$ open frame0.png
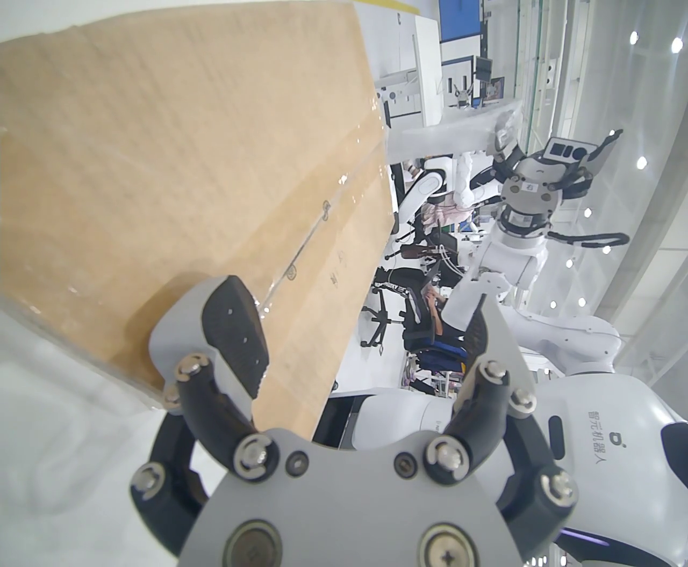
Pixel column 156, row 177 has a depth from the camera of 8.6 centimeters.
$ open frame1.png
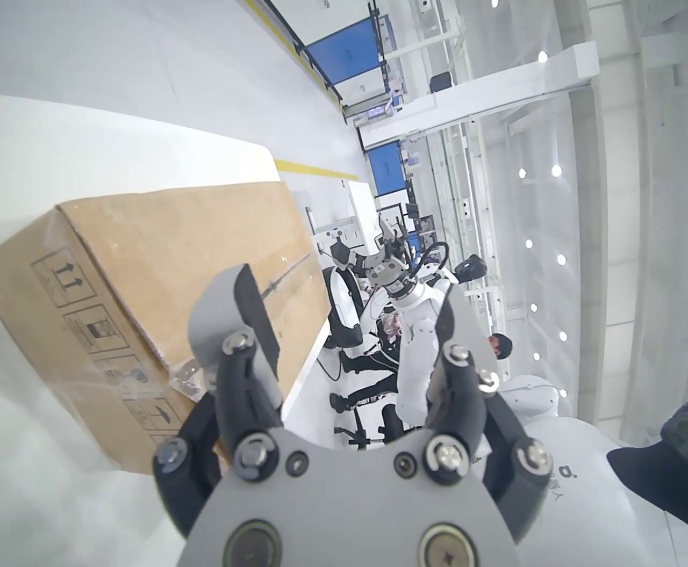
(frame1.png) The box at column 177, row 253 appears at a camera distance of 19.5 centimeters.
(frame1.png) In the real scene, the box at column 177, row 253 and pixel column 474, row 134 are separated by 679.6 centimeters, point to point.
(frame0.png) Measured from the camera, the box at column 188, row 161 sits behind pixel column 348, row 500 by 4.4 centimeters.
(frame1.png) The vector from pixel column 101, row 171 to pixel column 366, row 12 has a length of 402.2 centimeters.
